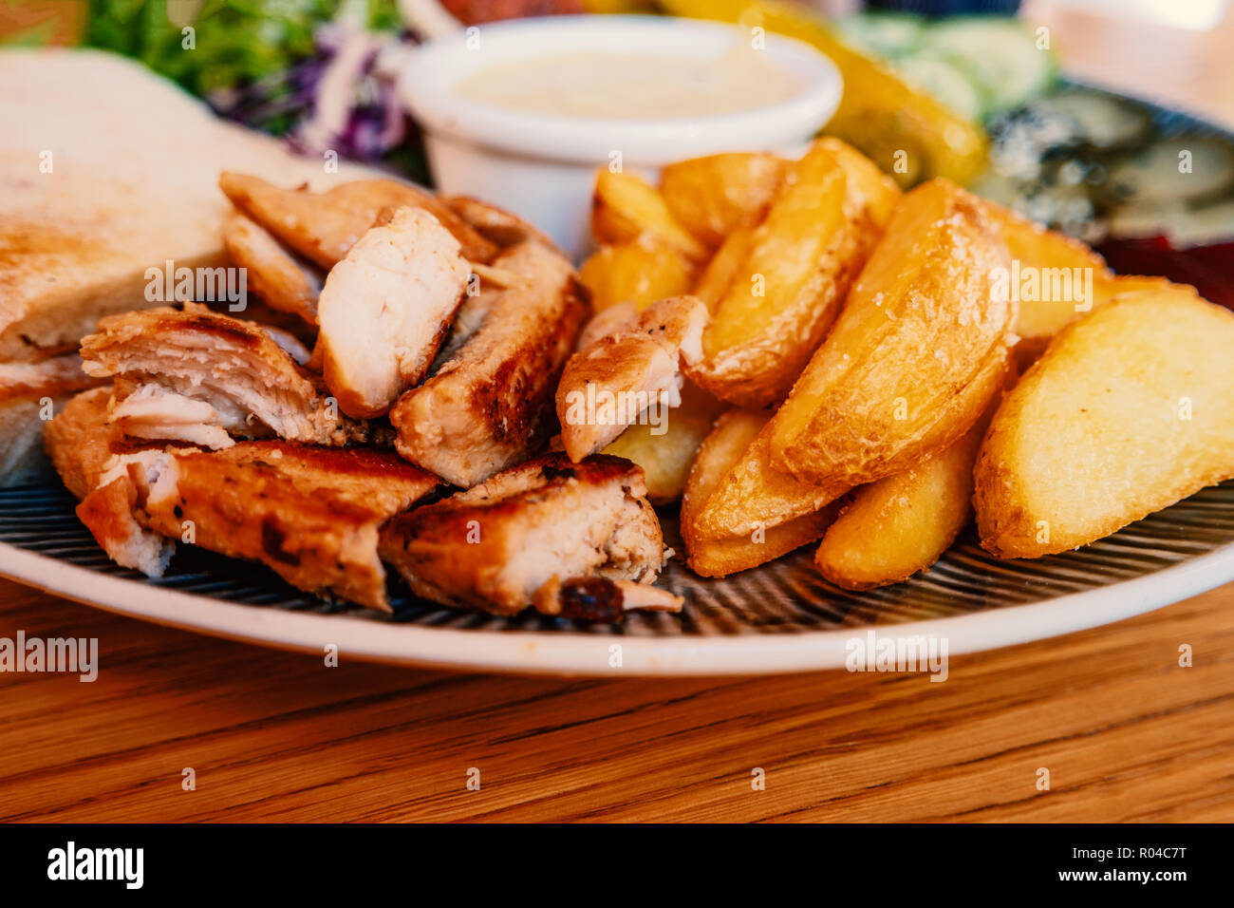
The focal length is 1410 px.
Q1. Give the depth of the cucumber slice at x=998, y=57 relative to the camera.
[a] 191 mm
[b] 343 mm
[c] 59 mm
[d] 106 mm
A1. b

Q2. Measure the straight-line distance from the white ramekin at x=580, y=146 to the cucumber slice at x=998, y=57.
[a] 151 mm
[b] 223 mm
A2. a

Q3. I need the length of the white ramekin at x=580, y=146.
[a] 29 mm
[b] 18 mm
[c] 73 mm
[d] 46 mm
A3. c

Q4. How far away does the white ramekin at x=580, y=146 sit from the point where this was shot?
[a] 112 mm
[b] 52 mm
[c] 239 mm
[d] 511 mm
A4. c

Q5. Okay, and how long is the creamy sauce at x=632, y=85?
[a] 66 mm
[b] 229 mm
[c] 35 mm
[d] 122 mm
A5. a

